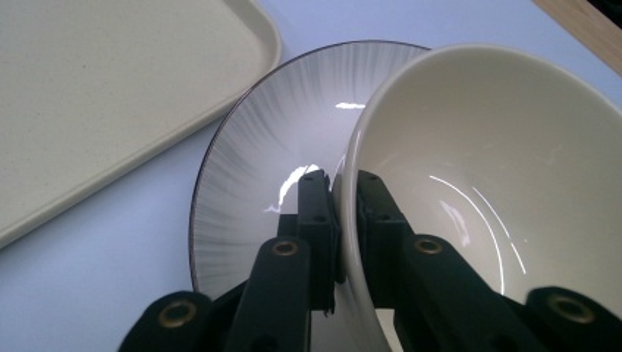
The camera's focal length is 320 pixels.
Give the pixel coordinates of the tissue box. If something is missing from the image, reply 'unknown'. unknown
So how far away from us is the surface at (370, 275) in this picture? 7.5 cm
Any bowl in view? Yes
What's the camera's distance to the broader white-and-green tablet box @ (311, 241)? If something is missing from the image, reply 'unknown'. unknown
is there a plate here Yes
